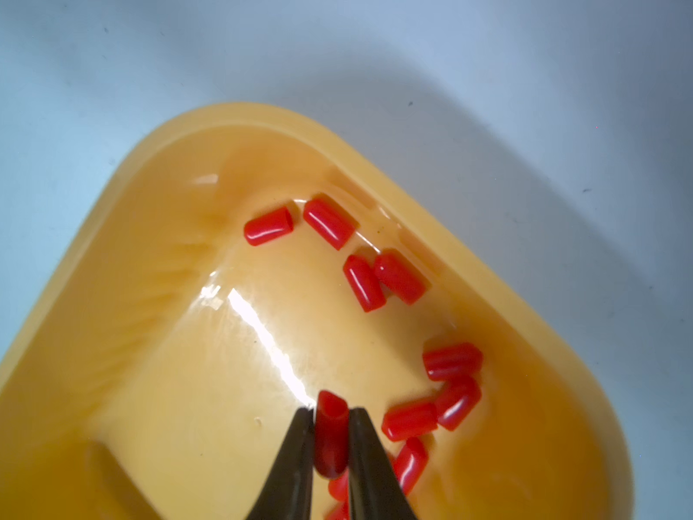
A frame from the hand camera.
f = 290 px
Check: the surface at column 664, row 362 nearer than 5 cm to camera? Nope
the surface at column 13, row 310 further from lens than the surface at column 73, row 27 Yep
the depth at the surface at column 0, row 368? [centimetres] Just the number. 9.4
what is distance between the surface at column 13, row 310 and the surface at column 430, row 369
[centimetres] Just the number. 23.6
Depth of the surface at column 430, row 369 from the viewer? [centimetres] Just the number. 13.0
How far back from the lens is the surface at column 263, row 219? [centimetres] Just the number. 12.9
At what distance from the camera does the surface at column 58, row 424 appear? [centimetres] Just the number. 12.9
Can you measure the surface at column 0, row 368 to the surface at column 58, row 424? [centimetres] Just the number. 5.4
